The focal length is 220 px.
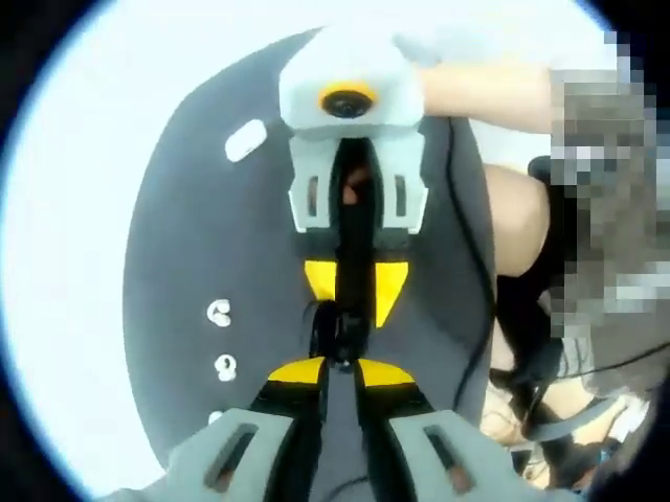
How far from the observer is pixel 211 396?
200mm

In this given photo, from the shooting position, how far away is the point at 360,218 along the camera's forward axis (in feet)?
0.53

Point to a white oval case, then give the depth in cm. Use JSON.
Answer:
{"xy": [246, 139], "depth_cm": 22.6}

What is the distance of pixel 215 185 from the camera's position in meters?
0.25

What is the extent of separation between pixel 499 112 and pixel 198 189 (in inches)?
15.15

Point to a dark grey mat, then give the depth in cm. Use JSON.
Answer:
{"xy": [199, 241], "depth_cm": 24.0}

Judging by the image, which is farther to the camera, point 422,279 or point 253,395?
point 253,395

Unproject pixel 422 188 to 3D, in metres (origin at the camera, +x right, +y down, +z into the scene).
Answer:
(0.050, -0.042, 0.127)

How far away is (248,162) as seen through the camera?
0.24 metres

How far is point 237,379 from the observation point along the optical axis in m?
0.19

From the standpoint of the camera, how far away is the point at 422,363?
0.15 metres

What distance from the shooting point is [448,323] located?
0.15 meters

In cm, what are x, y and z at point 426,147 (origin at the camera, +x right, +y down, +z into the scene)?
(7.8, -10.0, 17.6)

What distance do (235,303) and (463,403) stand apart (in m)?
0.23

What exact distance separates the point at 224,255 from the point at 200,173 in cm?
15.8

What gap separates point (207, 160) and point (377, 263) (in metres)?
0.30

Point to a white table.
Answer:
(73, 261)

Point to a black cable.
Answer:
(471, 241)

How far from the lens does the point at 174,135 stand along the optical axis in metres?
0.35

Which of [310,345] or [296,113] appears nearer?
[296,113]

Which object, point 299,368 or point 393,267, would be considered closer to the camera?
point 299,368
